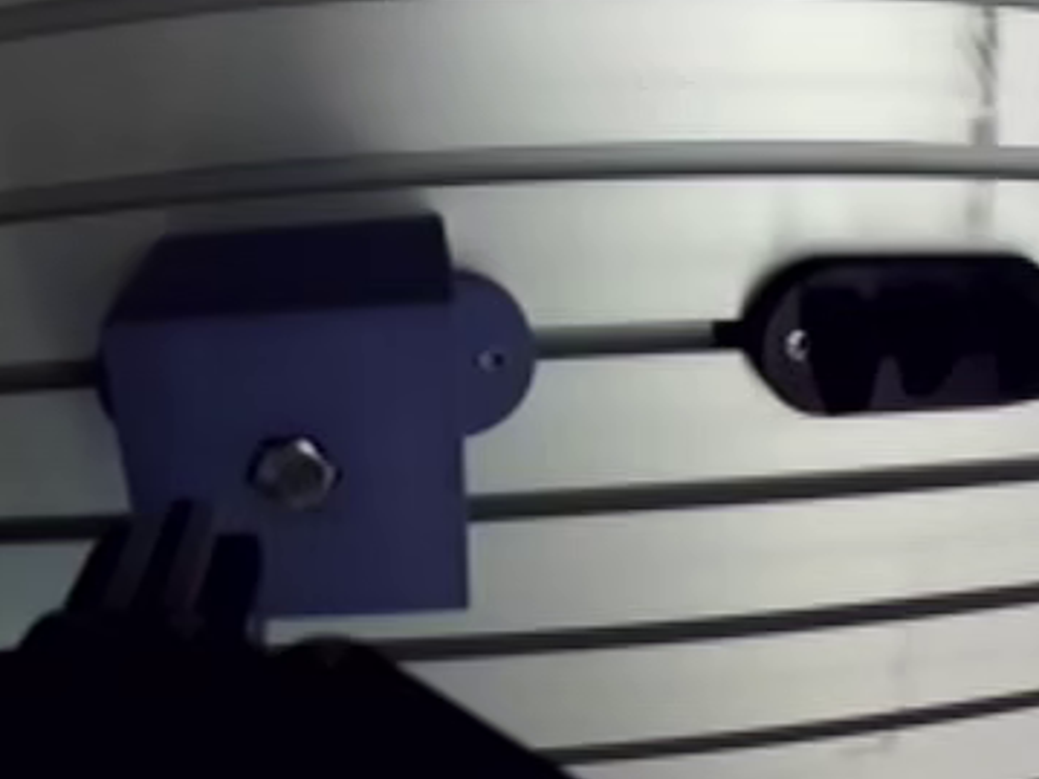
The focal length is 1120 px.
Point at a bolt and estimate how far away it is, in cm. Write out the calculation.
Position in the image: (290, 473)
Edge pixels: (258, 453), (331, 490)
Apparent size = sqrt((331 - 258)^2 + (490 - 453)^2) = 82 px
Physical size ≈ 1.7 cm
Distance from the camera = focal length * physical size / apparent size = 1120 * 1.7 / 82 = 23.2 cm
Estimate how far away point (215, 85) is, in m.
0.271
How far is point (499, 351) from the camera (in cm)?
29.2
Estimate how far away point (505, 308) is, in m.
0.290
